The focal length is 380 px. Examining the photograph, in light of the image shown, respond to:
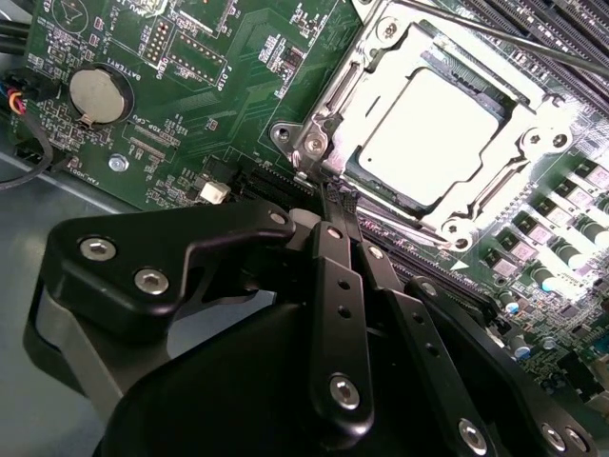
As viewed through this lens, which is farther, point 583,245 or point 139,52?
point 583,245

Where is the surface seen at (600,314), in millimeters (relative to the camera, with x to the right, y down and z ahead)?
(152, 45, 190)

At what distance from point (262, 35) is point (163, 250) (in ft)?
0.296

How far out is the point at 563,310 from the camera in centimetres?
18.9

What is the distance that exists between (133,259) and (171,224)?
16 mm

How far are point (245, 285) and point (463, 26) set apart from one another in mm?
113

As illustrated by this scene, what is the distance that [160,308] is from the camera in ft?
0.226

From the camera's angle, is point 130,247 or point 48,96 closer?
point 130,247

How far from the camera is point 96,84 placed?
0.136 meters

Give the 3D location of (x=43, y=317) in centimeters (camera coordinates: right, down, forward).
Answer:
(-5.2, 1.9, 7.5)

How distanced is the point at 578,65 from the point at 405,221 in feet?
0.270

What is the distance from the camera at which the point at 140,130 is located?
0.492ft

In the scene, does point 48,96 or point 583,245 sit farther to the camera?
point 583,245

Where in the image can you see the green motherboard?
(144, 49)

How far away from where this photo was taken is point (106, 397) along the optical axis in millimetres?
63

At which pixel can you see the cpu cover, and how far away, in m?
(533, 143), 0.142 m

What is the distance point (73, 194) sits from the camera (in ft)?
0.511

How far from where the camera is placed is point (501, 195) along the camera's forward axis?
157mm

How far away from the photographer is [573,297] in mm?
185
